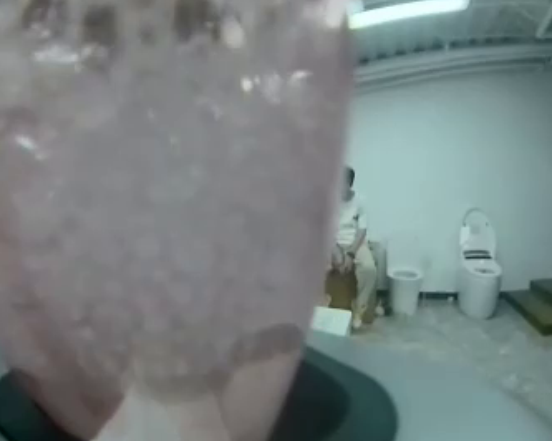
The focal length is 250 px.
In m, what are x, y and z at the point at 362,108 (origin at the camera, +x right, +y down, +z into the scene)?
(1.090, -1.303, 2.964)

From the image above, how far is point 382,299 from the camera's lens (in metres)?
2.975

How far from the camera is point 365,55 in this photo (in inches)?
109.74

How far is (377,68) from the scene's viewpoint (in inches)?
99.91

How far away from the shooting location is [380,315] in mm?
2505

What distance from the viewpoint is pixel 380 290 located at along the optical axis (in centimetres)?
303.3

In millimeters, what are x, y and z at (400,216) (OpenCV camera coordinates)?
(1412, -35, 2910)

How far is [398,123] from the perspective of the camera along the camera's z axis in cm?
283.0

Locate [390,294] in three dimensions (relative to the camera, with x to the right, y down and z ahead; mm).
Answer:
(1167, 727, 2559)

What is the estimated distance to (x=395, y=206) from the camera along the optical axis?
2.922 meters

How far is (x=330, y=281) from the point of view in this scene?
2.220m

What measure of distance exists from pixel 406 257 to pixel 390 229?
14.35 inches

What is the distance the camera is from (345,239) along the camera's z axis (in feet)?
7.562

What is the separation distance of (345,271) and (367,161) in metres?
1.456

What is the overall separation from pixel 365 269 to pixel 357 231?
0.376 m
